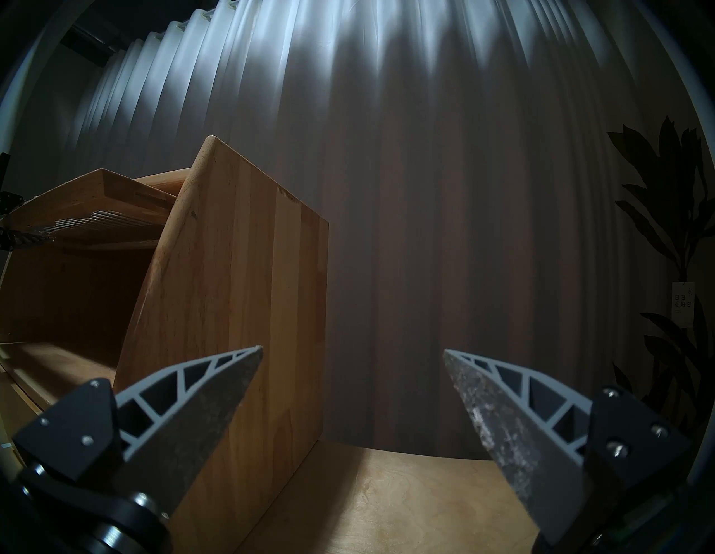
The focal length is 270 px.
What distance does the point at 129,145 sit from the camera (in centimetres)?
134.6

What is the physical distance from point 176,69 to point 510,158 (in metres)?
1.85

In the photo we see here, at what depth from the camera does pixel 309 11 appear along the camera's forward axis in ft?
3.90

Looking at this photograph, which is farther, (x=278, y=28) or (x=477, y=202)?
(x=278, y=28)

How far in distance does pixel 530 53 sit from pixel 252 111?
1.25m

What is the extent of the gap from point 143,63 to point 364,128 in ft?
5.79

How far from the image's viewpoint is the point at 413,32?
41.71 inches

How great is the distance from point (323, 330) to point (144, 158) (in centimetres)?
154.1

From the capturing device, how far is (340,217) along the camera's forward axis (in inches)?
40.81

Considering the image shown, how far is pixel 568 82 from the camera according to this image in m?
0.88

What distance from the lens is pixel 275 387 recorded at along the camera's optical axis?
309 mm

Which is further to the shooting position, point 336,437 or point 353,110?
point 353,110

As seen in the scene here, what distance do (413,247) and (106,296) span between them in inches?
33.64

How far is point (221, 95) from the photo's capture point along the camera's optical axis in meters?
1.21

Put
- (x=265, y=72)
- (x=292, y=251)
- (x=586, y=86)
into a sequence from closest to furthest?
(x=292, y=251), (x=586, y=86), (x=265, y=72)

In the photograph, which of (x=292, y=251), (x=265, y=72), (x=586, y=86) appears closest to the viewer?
(x=292, y=251)

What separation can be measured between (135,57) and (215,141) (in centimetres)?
246.6

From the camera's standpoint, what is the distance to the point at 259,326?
0.28m

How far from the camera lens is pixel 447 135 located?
38.10 inches

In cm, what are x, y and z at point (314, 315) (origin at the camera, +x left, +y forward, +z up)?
(6.2, 43.0, -6.5)

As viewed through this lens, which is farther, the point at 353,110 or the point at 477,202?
the point at 353,110

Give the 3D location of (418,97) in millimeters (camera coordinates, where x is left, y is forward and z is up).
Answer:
(-262, 1021, 710)

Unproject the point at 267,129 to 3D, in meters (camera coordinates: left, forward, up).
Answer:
(0.382, 1.157, 0.649)
